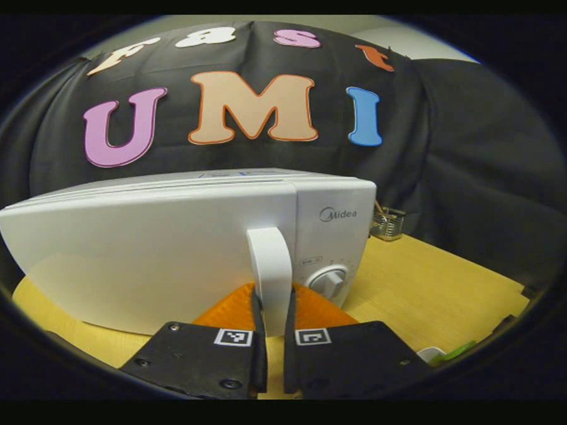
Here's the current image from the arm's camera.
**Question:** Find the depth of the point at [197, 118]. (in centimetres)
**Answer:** 44.4 centimetres

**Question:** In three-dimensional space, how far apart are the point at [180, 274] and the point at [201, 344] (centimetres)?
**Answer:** 7.1 centimetres

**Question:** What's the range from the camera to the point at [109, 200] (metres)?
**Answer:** 0.091 metres

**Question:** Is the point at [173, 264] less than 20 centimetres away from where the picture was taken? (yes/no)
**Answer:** yes

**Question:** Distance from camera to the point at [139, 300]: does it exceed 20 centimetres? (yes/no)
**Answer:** no

